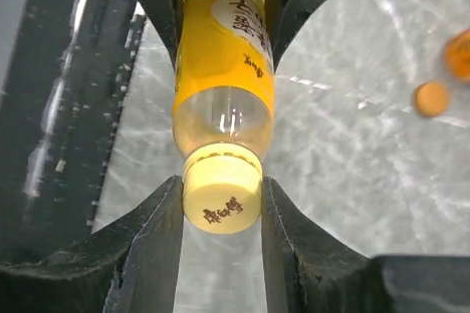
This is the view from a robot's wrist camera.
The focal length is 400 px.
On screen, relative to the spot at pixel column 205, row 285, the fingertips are higher.
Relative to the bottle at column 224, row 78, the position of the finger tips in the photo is lower.
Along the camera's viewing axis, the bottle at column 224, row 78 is 170 mm out.
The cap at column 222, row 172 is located 12 mm from the end effector's fingertips.
